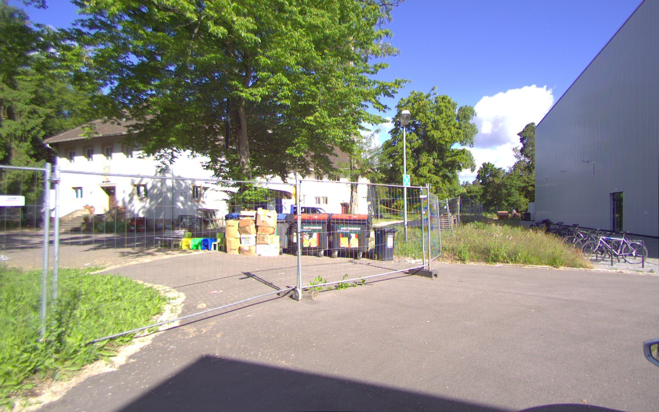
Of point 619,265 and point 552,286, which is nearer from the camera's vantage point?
point 552,286

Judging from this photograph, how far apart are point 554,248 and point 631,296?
14.4 feet

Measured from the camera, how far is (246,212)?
12.0 metres

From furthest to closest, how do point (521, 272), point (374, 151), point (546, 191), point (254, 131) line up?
point (546, 191)
point (374, 151)
point (254, 131)
point (521, 272)

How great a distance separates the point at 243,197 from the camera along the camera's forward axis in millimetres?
13471

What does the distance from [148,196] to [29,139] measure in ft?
42.9

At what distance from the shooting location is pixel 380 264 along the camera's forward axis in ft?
31.5

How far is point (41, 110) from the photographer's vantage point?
2914cm

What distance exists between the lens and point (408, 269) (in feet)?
26.3

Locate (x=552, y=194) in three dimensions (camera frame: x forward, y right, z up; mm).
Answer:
(41724, 27236, 1702)

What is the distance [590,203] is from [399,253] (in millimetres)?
27264

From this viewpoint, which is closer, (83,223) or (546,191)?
(83,223)

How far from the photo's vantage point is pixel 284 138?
51.0 ft

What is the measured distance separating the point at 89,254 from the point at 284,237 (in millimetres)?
7556

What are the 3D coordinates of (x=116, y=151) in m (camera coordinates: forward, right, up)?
(28.38, -18.13, 4.58)

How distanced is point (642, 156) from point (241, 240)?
2477 cm

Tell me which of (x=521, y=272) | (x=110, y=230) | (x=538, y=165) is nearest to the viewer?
(x=521, y=272)

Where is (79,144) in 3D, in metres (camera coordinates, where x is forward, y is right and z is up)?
(30.11, -22.53, 5.50)

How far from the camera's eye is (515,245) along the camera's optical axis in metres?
10.4

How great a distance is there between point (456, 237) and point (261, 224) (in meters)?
7.11

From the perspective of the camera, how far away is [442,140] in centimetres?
4772

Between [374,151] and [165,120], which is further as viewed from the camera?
[374,151]

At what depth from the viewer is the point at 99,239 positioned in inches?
736
